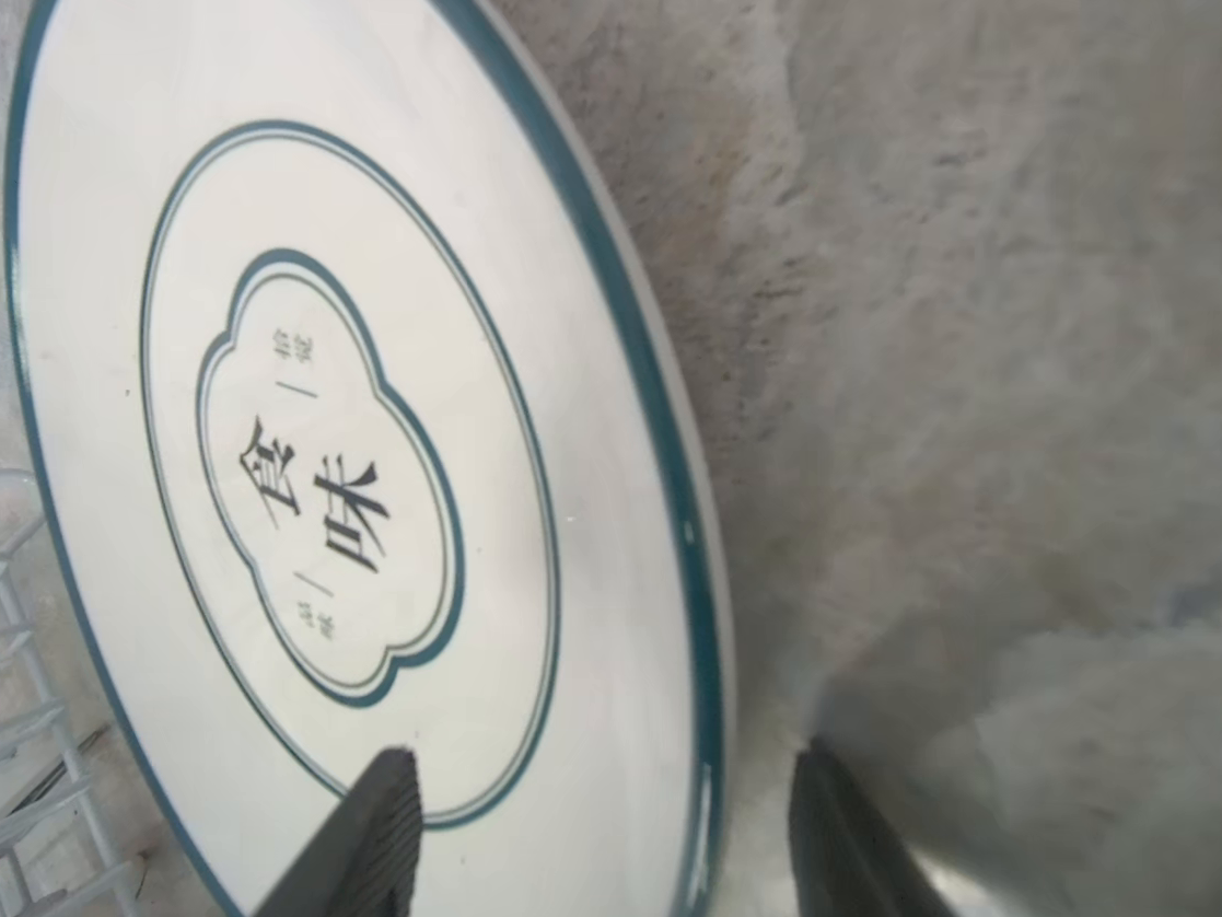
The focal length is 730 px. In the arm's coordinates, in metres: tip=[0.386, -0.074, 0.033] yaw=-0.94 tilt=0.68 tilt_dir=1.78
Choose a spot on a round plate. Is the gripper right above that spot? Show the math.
Round plate: at (349, 397)
Spot straight below the gripper: (631, 754)
Gap right in the image: about -0.064 m
Gap up in the image: about 0.037 m
Image right, in the arm's axes = (cos(yaw), sin(yaw)) = (cos(-0.94), sin(-0.94)) = (0.590, -0.808)
Image up, in the arm's axes = (-sin(yaw), cos(yaw)) = (0.808, 0.590)
Move = gap right * image right + gap up * image up = -0.064 * (0.590, -0.808) + 0.037 * (0.808, 0.590) = (-0.008, 0.074) m
New position = tip + move = (0.386, -0.074) + (-0.008, 0.074) = (0.378, 0.000) m
Length of the move = sqrt((-0.008)^2 + 0.074^2) = 0.074 m
Lined up (within 0.02 m)? 0.074 >= 0.02, so no
